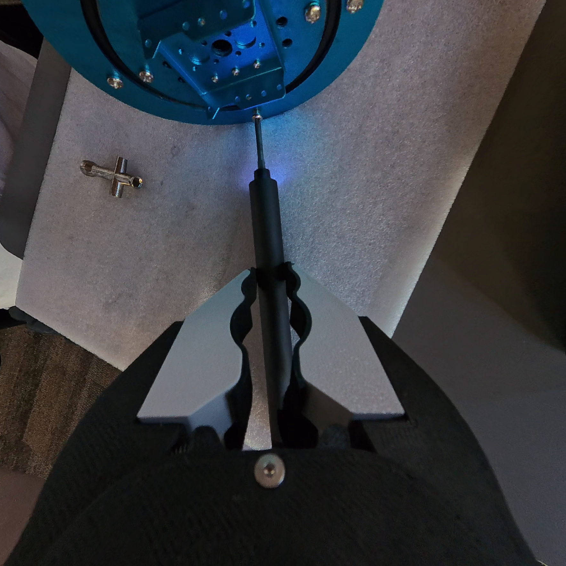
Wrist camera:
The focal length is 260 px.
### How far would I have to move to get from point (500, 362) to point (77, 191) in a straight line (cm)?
roughly 29.4 cm

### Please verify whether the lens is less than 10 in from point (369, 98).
yes

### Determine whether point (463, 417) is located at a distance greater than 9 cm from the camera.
yes

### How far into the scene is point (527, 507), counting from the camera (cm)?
roughly 13.0 cm

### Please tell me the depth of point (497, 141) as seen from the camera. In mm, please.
roughly 135 mm

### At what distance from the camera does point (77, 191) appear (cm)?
roughly 19.2 cm

